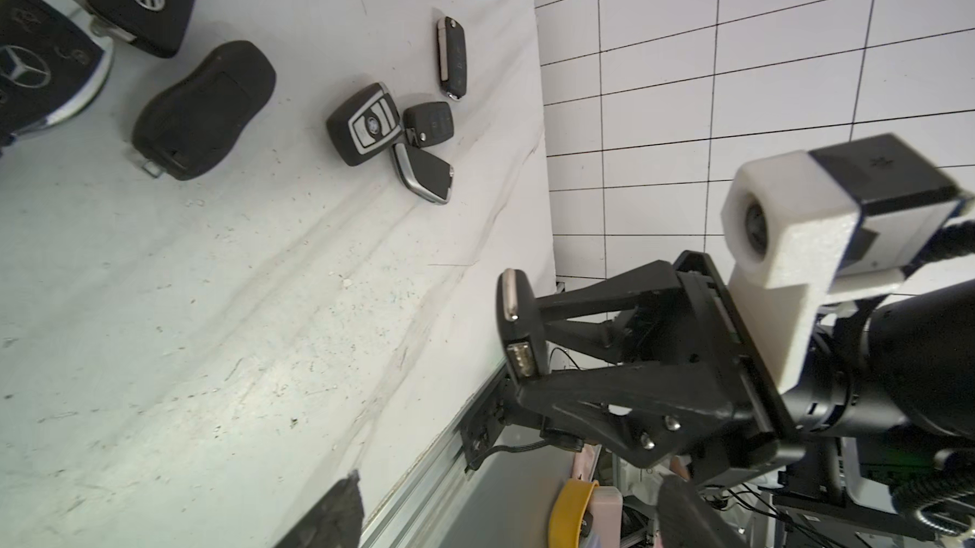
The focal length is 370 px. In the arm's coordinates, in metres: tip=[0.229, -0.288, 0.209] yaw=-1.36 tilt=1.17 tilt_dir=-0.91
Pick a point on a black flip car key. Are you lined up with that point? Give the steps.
Black flip car key: pixel (193, 120)
Spot straight below the gripper: (144, 387)
Gap right in the image ~ 0.015 m
Gap up in the image ~ 0.118 m
Image right, in the arm's axes = (cos(yaw), sin(yaw)) = (cos(-1.36), sin(-1.36)) = (0.209, -0.978)
Image up, in the arm's axes = (-sin(yaw), cos(yaw)) = (0.978, 0.209)
Move = gap right * image right + gap up * image up = 0.015 * (0.209, -0.978) + 0.118 * (0.978, 0.209) = (0.119, 0.010) m
Goal = tip + move = (0.229, -0.288) + (0.119, 0.010) = (0.348, -0.278) m
Distance to move = sqrt(0.119**2 + 0.010**2) = 0.119 m
Lined up (within 0.02 m)? 0.119 >= 0.02, so no
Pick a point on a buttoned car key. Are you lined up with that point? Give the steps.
Buttoned car key: pixel (428, 117)
Spot straight below the gripper: (144, 387)
Gap right in the image ~ 0.199 m
Gap up in the image ~ 0.178 m
Image right, in the arm's axes = (cos(yaw), sin(yaw)) = (cos(-1.36), sin(-1.36)) = (0.209, -0.978)
Image up, in the arm's axes = (-sin(yaw), cos(yaw)) = (0.978, 0.209)
Move = gap right * image right + gap up * image up = 0.199 * (0.209, -0.978) + 0.178 * (0.978, 0.209) = (0.216, -0.157) m
Goal = tip + move = (0.229, -0.288) + (0.216, -0.157) = (0.445, -0.445) m
Distance to move = sqrt(0.216**2 + (-0.157)**2) = 0.267 m
Lined up (within 0.02 m)? 0.267 >= 0.02, so no
